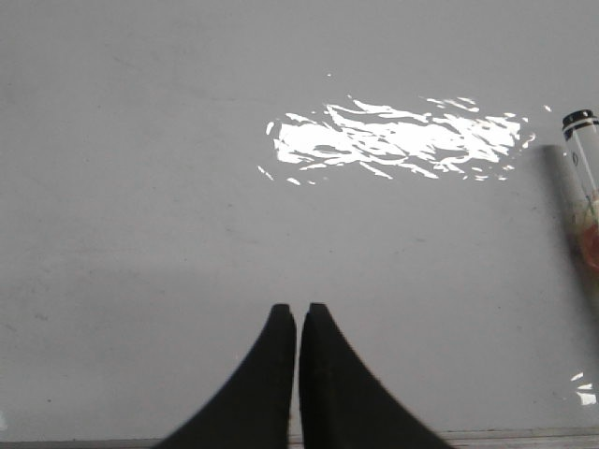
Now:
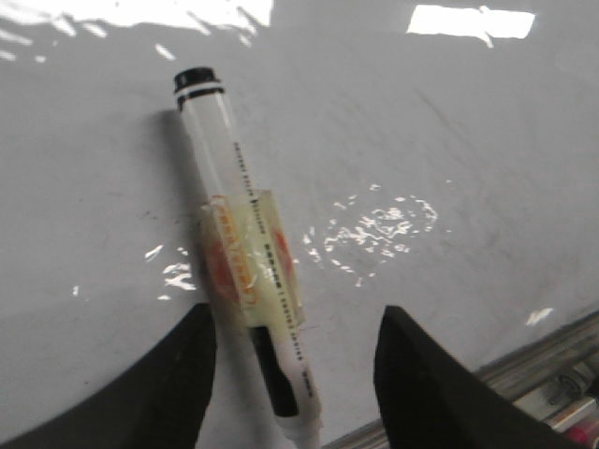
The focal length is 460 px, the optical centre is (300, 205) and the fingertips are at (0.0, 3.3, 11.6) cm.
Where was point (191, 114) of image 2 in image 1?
[576, 139]
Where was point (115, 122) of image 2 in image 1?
[516, 150]
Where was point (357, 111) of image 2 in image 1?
out of view
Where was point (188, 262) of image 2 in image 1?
[562, 245]
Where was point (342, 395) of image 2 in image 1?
out of view
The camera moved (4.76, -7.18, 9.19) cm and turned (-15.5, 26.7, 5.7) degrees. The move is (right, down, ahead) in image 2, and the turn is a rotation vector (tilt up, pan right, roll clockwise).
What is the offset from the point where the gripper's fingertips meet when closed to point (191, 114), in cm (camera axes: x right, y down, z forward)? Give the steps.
Match in image 1: (576, 139)
Lens distortion: small
With the camera's turn undone = (576, 139) rotated by (15.5, -26.7, -5.7) degrees = (331, 6)
Parallax in x = 331 − 191 = 140 px
Pixels from centre = 331 − 300 = 31 px
Depth = (focal length × move right − pixels from centre × move ahead) / parallax = (460 × 4.76 − 31 × 9.19) / 140 = (2189.6 − 284.89) / 140 = 1904.71 / 140 = 13.6 cm
Right of the camera = (x − centre x) × depth / focal length = (191 − 300) × 13.6 / 460 = -3.2 cm
Down from the camera = (y − centre y) × depth / focal length = (114 − 205) × 13.6 / 460 = -2.7 cm
From the fingertips = (right, down, depth) − fingertips = (-3.2, -2.7, 13.6) − (0.0, 3.3, 11.6) = (-3.2, -6.0, 2.0) cm
Would the fingertips close on that exact spot? no
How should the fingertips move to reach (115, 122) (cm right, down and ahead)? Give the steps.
Match in image 1: (516, 150)
Lens distortion: small
With the camera's turn undone = (516, 150) rotated by (15.5, -26.7, -5.7) degrees = (281, 16)
Parallax in x = 281 − 115 = 166 px
Pixels from centre = 281 − 300 = -19 px
Depth = (focal length × move right − pixels from centre × move ahead) / parallax = (460 × 4.76 − (-19) × 9.19) / 166 = (2189.6 − (-174.61)) / 166 = 2364.21 / 166 = 14.2 cm
Right of the camera = (x − centre x) × depth / focal length = (115 − 300) × 14.2 / 460 = -5.7 cm
Down from the camera = (y − centre y) × depth / focal length = (122 − 205) × 14.2 / 460 = -2.6 cm
From the fingertips = (right, down, depth) − fingertips = (-5.7, -2.6, 14.2) − (0.0, 3.3, 11.6) = (-5.7, -5.9, 2.6) cm
Would the fingertips close on that exact spot? no
